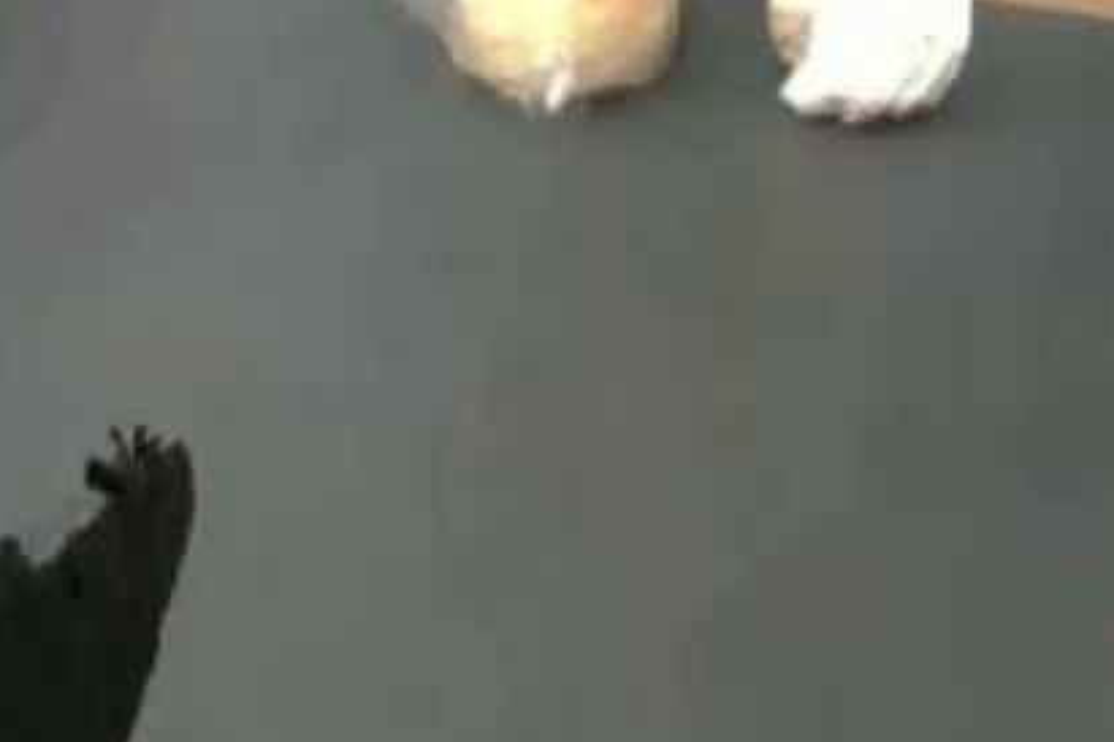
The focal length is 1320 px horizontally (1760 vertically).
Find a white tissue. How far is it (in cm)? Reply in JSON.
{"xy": [865, 20], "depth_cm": 42.7}
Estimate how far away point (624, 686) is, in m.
0.277
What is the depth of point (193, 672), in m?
0.283
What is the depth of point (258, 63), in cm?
47.9
